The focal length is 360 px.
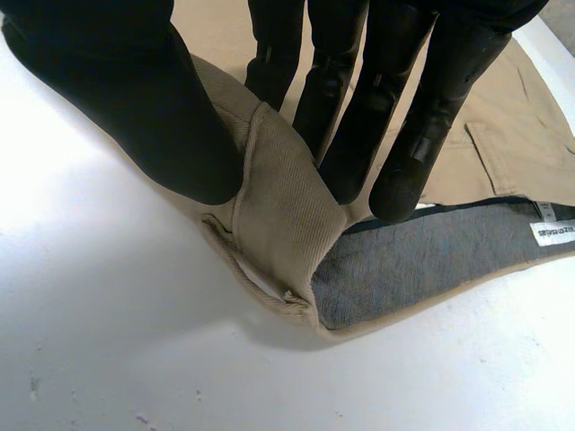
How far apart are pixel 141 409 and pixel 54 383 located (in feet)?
0.086

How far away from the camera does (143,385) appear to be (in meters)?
0.111

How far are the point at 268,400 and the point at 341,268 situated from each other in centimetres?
6.5

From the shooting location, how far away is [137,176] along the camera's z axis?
0.140 meters

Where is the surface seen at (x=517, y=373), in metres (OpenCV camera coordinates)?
(0.117, 0.081, 0.176)

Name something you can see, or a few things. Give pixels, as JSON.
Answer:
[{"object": "waistband", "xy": [282, 216]}, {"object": "white label", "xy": [552, 233]}]

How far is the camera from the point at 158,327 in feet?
0.393

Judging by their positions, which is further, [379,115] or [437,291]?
[437,291]

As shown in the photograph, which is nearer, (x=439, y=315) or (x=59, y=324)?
(x=59, y=324)

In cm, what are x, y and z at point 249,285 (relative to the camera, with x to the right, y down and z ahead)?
(-1.3, 2.7, 13.4)

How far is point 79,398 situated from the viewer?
0.339 ft

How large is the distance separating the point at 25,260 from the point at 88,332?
0.102 feet

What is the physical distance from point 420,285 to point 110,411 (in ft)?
0.459

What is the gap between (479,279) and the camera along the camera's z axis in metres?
0.194

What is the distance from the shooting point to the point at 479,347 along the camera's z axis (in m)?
0.173

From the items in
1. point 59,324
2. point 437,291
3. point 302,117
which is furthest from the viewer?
point 437,291

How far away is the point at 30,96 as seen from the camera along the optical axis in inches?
5.46

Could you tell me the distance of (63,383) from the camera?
10.3 centimetres
